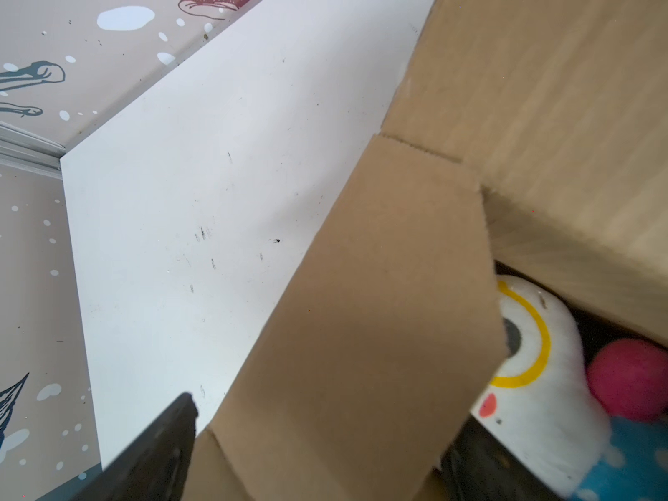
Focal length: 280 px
L/R offset from the fingertips to the pink ball ... right: 14.7 centimetres
the white plush toy offset left or right of the gripper ... right: 11.3 centimetres
end effector to the pink ball axial ... 2.5 centimetres
fingertip advance needed to reach the white plush toy ... 3.8 centimetres
